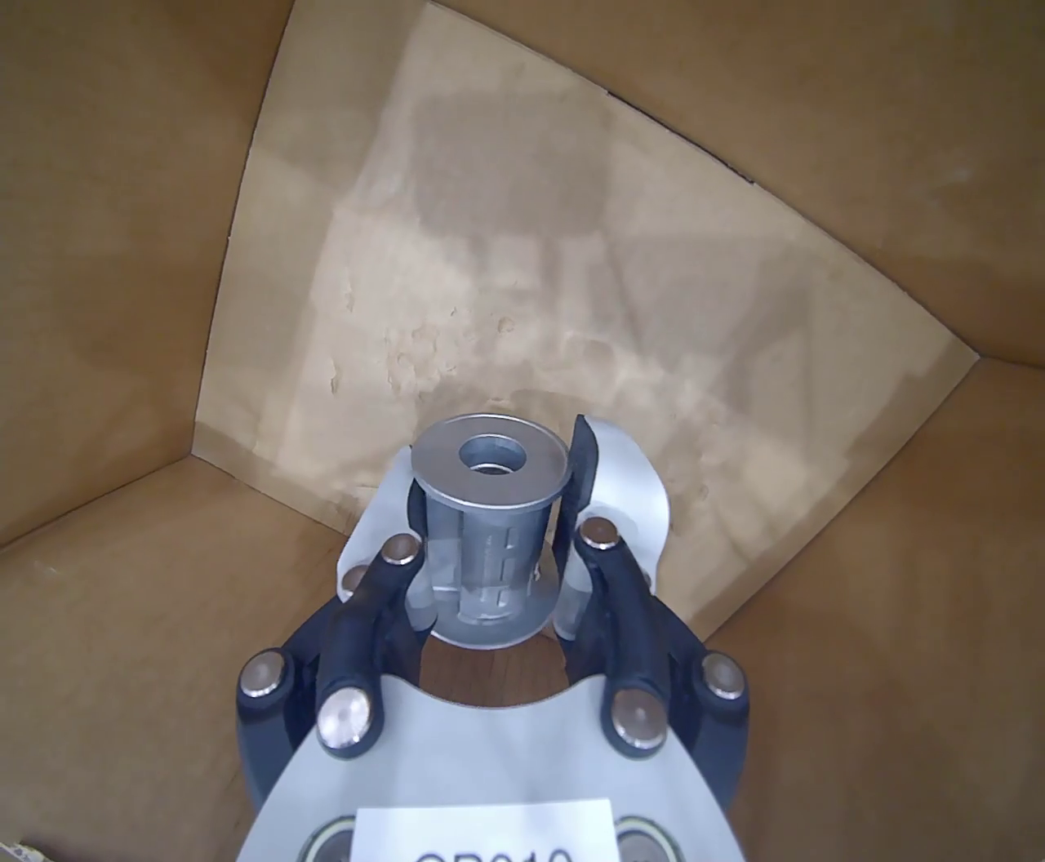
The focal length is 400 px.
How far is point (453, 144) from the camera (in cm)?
13.7
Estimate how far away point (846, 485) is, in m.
0.159
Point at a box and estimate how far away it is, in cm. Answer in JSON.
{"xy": [571, 243], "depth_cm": 14.5}
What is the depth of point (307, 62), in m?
0.131
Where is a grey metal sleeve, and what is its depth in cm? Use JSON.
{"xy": [486, 523], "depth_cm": 10.1}
